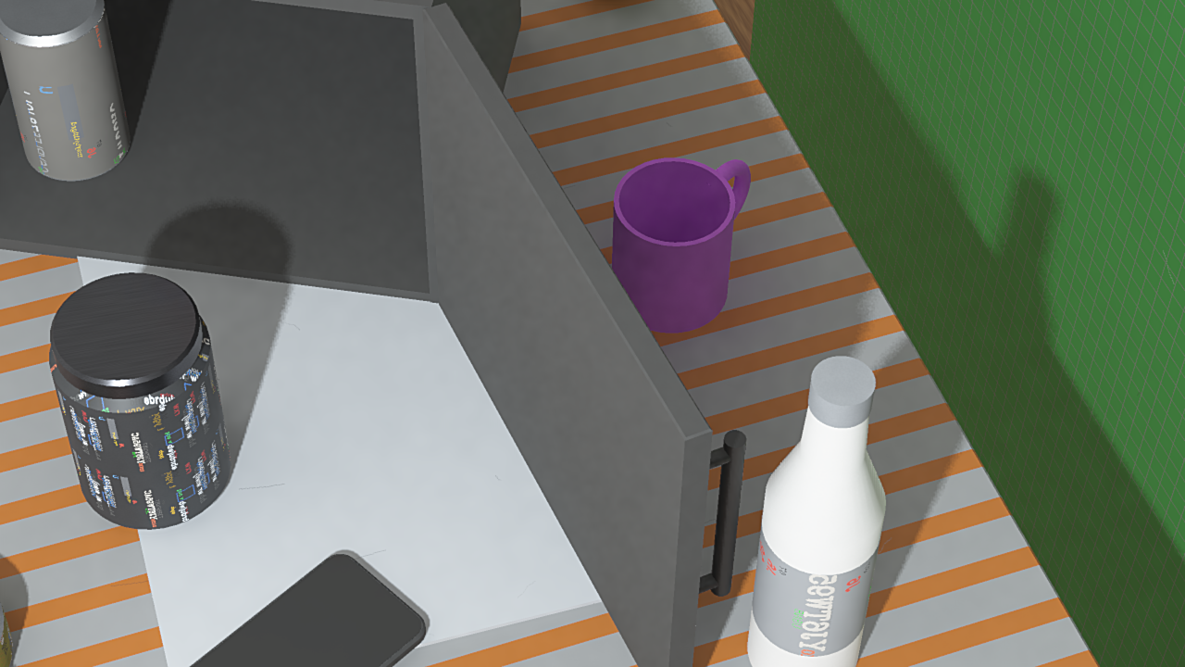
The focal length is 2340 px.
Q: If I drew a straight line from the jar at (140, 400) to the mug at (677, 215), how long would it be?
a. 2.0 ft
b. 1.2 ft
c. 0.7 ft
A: b
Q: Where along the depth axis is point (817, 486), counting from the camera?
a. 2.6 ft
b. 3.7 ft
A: b
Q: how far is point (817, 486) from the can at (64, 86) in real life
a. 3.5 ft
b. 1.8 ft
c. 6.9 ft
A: b
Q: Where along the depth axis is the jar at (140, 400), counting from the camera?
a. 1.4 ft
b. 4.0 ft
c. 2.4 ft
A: b
